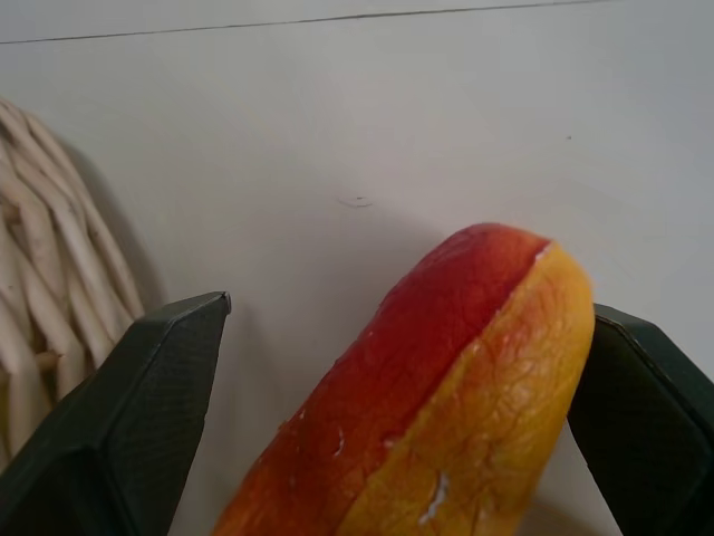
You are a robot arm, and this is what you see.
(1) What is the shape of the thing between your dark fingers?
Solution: It is elongated with a rounded end.
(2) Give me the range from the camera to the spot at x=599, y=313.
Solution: approx. 8.1 cm
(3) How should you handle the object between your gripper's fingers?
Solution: Close the fingers gently around its sides, since its wrinkled surface may be soft or easily damaged.
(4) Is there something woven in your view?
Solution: Yes, part of a woven wicker item is visible at the left edge.
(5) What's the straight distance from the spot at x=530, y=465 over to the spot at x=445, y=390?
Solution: approx. 1.8 cm
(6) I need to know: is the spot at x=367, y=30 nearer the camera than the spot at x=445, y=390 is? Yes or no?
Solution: no
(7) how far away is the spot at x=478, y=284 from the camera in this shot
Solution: approx. 7.1 cm
